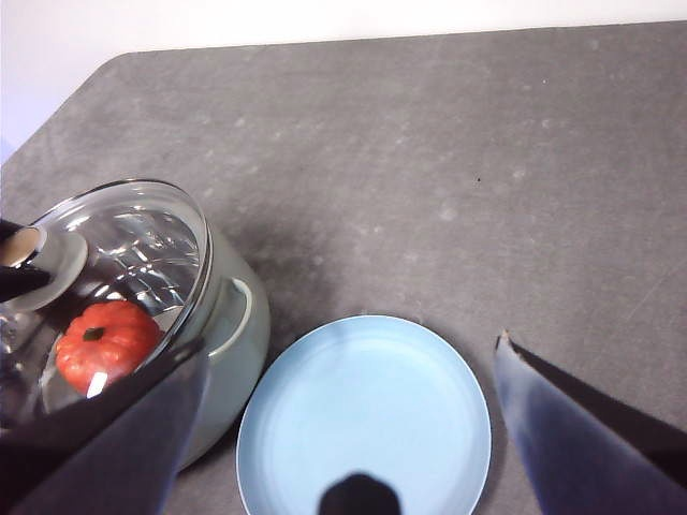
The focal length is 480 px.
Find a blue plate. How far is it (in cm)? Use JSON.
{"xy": [370, 396], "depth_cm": 41.1}
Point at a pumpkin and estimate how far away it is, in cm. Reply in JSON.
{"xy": [108, 340], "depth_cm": 38.4}
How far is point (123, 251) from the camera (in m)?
0.472
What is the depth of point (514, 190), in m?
0.505
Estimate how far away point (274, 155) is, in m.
0.649
